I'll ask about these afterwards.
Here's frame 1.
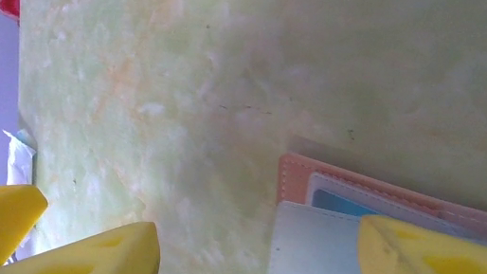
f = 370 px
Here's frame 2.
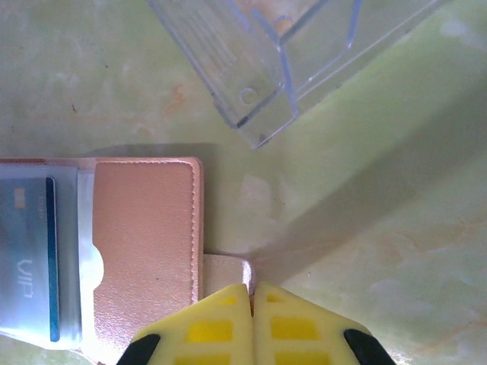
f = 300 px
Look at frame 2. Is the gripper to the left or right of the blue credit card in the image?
Right
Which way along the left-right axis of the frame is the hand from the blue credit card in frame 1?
Left
